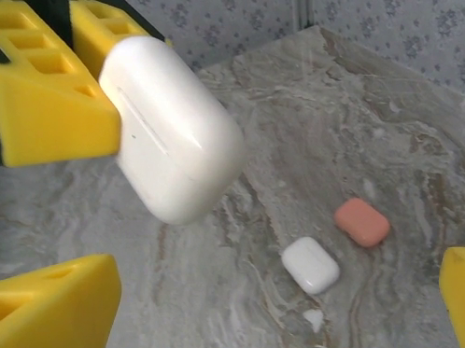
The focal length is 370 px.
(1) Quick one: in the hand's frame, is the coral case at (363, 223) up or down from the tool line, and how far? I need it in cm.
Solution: 20 down
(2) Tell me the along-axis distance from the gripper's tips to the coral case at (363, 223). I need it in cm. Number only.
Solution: 25
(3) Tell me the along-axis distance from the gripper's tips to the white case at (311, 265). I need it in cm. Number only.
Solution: 21
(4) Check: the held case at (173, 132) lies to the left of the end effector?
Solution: yes
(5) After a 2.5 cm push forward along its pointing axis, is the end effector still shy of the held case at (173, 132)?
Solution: no
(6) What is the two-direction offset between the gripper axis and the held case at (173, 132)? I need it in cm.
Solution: 3 to the left, then 3 up
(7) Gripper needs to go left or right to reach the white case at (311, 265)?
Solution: right
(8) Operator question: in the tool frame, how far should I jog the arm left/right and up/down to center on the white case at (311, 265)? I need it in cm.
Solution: 3 to the right, then 22 down
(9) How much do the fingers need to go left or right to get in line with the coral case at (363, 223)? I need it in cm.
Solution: 10 to the right
